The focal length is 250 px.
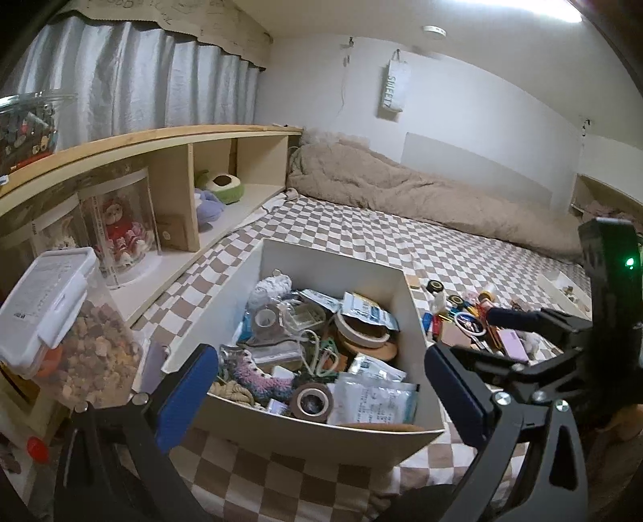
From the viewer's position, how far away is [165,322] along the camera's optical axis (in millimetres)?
359

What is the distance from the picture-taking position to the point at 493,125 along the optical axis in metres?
0.989

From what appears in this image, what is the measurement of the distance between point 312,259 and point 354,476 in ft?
1.151

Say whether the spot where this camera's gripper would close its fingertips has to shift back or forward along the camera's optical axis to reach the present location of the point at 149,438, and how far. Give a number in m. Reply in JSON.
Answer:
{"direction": "back", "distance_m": 0.085}

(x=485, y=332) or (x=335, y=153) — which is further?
(x=335, y=153)

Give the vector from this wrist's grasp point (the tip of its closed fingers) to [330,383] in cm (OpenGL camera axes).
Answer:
(1.4, -9.5, -14.6)

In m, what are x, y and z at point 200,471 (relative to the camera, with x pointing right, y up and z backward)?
(-0.134, -0.223, -0.190)

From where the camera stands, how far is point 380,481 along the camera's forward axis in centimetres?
20.9

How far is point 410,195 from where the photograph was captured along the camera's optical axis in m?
1.065

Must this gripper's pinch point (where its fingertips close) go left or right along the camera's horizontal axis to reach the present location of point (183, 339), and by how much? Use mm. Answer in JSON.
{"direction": "left", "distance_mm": 130}

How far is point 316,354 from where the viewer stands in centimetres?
30.1

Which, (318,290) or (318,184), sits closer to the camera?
(318,290)

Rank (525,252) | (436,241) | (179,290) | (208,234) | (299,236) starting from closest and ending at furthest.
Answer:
(179,290) < (208,234) < (299,236) < (436,241) < (525,252)

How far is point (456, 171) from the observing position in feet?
3.893

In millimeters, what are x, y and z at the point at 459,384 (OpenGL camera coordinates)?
(53, -41, -75)

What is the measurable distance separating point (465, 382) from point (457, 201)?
123.5 centimetres

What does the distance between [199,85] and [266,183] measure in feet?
1.870

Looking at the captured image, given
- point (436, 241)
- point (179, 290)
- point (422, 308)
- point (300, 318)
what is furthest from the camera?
point (436, 241)

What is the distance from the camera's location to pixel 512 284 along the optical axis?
0.678 metres

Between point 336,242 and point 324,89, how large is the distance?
1.003 meters

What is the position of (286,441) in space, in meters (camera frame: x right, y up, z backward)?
(-0.031, -0.158, -0.196)

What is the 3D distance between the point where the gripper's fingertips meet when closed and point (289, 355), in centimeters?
18.3

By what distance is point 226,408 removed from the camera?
17.5 cm

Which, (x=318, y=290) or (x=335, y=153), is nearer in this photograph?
(x=318, y=290)

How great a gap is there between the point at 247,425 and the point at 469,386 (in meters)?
0.195

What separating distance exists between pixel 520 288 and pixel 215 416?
956 mm

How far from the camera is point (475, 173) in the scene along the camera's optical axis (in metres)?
1.161
